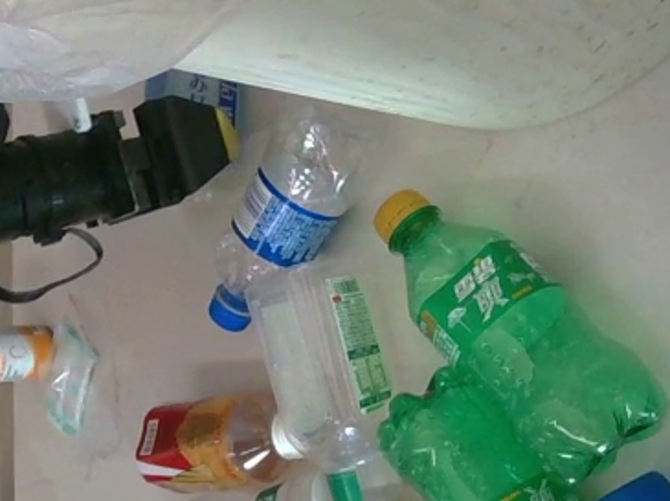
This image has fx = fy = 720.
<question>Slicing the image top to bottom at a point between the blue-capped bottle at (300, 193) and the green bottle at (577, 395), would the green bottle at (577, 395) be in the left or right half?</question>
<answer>right</answer>
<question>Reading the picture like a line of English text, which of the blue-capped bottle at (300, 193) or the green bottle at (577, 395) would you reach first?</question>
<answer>the blue-capped bottle</answer>
